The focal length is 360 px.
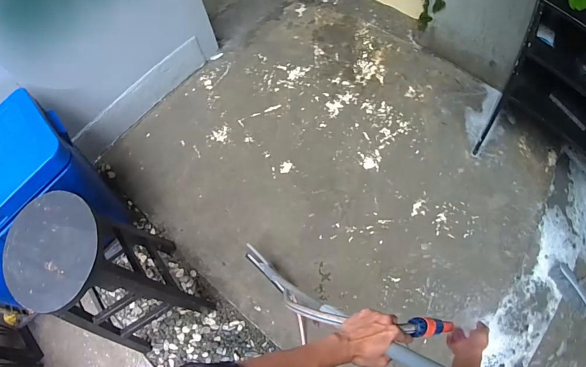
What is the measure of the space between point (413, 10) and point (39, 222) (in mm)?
2275

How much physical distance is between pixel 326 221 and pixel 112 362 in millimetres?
1079

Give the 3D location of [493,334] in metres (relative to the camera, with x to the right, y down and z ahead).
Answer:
(0.837, 0.598, 1.197)

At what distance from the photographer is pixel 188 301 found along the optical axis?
4.027ft

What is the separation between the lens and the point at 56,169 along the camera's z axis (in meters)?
0.888

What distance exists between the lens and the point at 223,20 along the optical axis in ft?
6.821

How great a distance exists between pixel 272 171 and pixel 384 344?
1206 mm

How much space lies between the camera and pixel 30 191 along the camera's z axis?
847mm

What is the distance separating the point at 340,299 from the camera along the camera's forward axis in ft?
4.420

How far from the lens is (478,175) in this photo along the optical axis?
152.3 cm

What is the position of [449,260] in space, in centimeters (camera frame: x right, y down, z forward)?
(65.6, 31.6, 136.6)

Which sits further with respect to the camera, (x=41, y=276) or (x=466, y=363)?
(x=41, y=276)

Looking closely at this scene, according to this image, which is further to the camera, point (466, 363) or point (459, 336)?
point (459, 336)

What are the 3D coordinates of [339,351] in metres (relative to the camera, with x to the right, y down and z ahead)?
(0.069, 0.213, 0.430)

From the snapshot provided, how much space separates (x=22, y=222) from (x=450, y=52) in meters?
1.994

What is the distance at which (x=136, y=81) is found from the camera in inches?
62.54

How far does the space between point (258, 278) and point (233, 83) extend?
1027 millimetres

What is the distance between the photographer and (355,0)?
6.848ft

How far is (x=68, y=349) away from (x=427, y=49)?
2.328 m

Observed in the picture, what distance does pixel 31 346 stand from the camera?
1236mm
